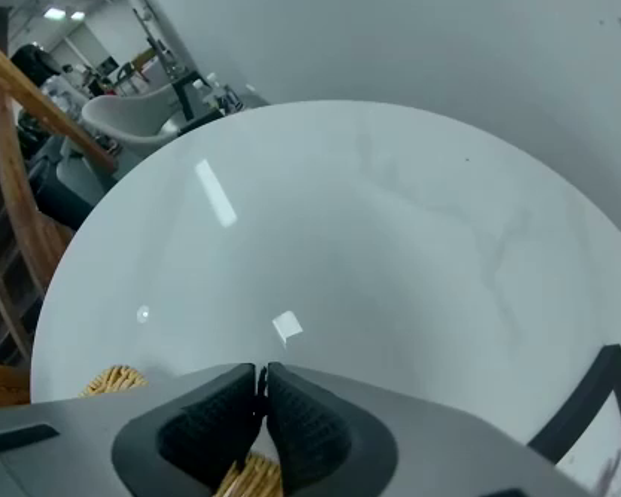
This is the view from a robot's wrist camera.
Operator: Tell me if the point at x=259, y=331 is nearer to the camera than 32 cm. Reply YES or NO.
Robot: YES.
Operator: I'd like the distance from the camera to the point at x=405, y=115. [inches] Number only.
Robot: 7.4
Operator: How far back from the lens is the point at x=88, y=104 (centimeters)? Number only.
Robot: 43.7
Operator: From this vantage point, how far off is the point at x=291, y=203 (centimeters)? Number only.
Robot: 16.8
